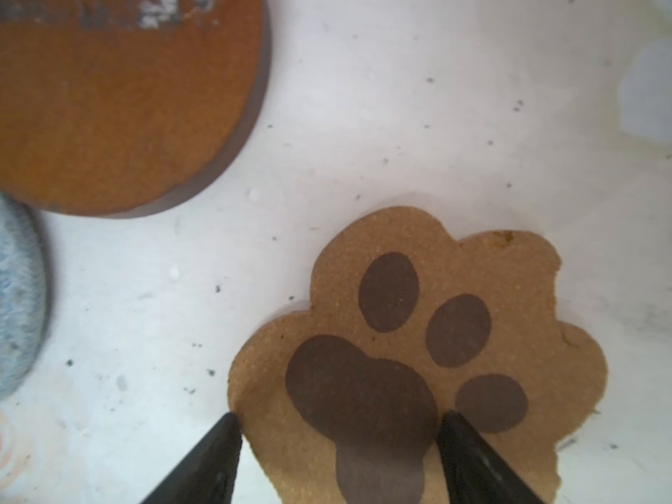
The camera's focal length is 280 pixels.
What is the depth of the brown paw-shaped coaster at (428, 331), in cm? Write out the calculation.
True size ≈ 12.3 cm
Opposite edges: (237, 355), (602, 355)
Size in pixels = 602 - 237 = 365 px
Distance from the camera = focal length * true size / size in pixels = 280 * 12.3 / 365 = 9.4 cm
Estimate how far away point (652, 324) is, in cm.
10.0
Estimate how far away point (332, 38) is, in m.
0.09
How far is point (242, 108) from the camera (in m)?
0.09
